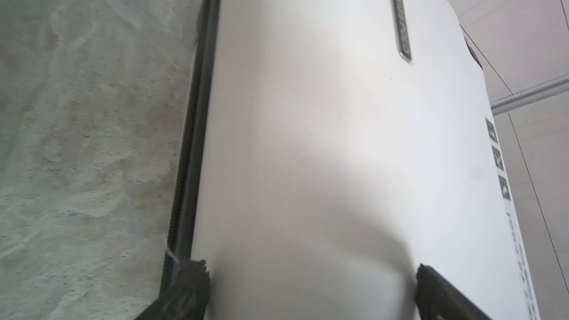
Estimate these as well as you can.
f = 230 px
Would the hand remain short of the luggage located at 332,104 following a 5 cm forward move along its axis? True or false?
False
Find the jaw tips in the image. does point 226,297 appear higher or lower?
Lower
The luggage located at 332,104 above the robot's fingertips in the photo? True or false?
True
